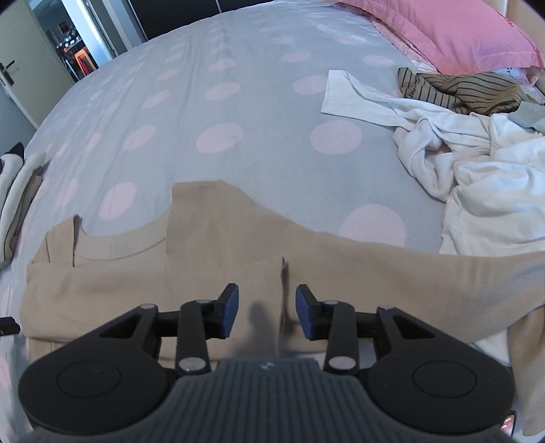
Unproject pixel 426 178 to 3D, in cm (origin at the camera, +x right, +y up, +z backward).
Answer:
(17.4, 5.7, -24.0)

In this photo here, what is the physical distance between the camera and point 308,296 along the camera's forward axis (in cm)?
11.0

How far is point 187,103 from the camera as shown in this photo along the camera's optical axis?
1.432 ft

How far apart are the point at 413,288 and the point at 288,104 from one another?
326mm

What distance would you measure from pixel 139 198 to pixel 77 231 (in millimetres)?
126

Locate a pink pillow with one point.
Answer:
(459, 30)

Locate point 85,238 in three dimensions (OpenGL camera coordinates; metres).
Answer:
(-0.275, -0.013, -0.311)

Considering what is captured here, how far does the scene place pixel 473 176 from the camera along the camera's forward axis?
0.648 ft

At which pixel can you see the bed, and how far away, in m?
(204, 102), 0.423 m

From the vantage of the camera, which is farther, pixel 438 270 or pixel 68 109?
pixel 68 109

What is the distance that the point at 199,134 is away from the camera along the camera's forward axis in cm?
37.1

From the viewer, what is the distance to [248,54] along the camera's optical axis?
518 mm

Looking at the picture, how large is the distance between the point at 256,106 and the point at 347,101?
0.477 feet

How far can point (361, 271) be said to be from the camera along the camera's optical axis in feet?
0.600

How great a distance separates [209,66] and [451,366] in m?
0.668

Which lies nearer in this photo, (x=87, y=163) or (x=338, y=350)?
(x=338, y=350)

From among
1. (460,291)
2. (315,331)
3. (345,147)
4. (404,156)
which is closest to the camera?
(315,331)

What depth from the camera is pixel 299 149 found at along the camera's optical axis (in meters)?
0.312

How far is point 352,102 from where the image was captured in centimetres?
34.0
